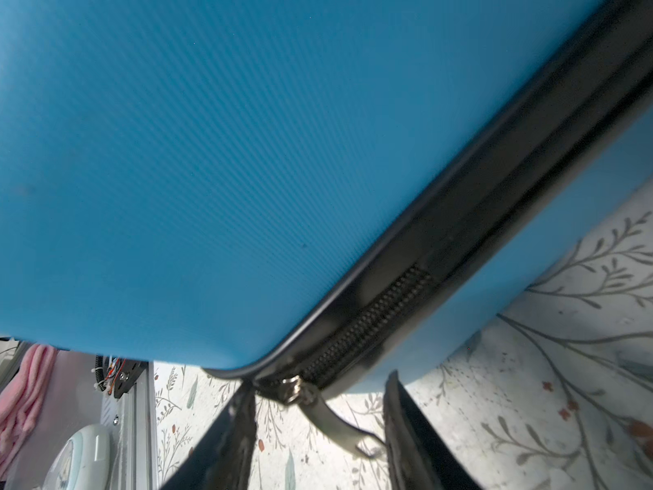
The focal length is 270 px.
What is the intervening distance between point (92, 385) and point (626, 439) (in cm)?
65.5

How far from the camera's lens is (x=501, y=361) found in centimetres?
14.5

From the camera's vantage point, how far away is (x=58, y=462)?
13.40 inches

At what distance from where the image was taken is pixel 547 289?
5.71 inches

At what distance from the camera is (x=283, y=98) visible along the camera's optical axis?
0.048 meters

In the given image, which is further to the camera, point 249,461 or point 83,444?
point 83,444

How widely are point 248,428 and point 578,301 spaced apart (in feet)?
0.519

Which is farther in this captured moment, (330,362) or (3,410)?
(3,410)

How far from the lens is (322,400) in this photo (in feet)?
0.297

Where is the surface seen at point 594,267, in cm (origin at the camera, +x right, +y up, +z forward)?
(13.2, -1.0, 13.7)

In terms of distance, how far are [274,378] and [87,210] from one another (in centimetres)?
6.4

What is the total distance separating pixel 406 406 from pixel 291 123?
0.077 meters

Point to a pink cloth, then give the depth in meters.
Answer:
(16,403), 0.586 meters

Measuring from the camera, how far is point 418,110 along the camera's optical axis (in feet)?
0.180

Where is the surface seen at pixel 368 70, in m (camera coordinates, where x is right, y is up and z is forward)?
(0.007, 0.029, 0.048)

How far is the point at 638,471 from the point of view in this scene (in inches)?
4.24

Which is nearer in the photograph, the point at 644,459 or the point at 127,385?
the point at 644,459

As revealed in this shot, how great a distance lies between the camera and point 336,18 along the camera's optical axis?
0.143 ft
